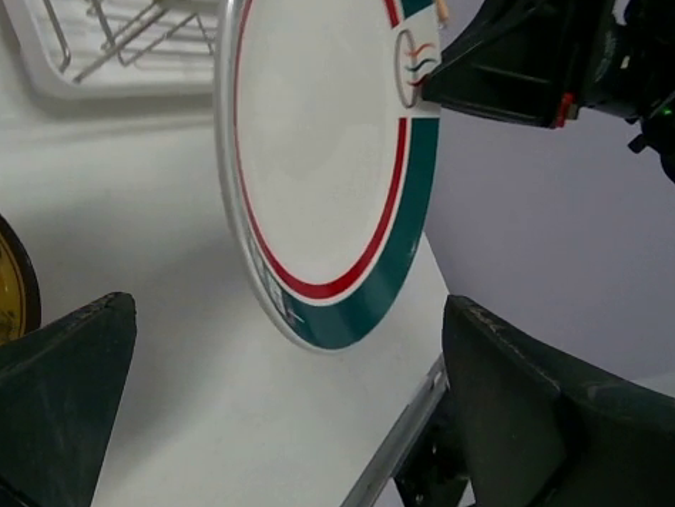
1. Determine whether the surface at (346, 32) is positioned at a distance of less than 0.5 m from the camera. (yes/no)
Yes
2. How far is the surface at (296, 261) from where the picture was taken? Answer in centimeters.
21.8
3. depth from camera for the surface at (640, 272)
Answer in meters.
0.808
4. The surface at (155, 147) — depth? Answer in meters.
0.456
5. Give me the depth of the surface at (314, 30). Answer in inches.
8.8
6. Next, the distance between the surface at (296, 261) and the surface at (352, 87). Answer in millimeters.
92
